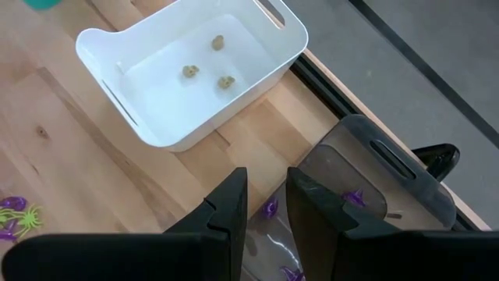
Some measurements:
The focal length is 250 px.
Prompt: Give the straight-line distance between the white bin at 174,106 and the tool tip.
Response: Measured at the fingertips, my distance to the white bin at 174,106 is 0.224 meters.

